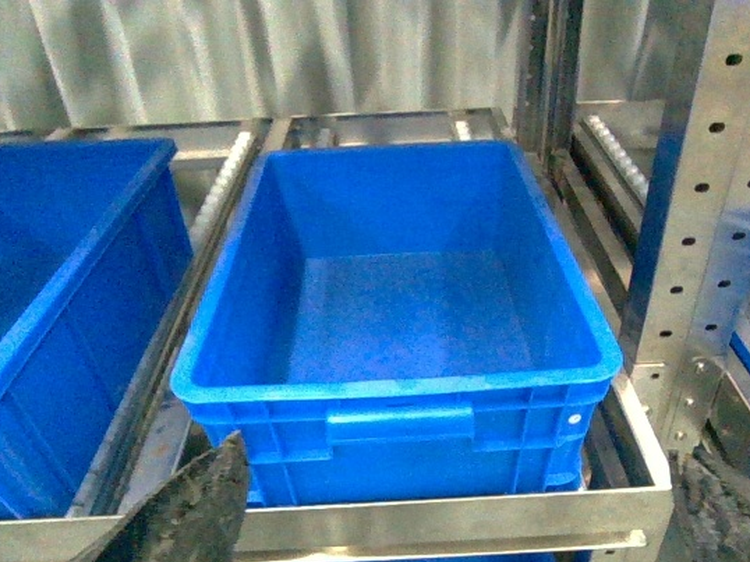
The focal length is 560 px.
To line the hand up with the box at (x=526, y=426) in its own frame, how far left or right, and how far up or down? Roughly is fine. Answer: 3 in to the right, 8 in down.
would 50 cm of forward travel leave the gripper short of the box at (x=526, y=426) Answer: No.
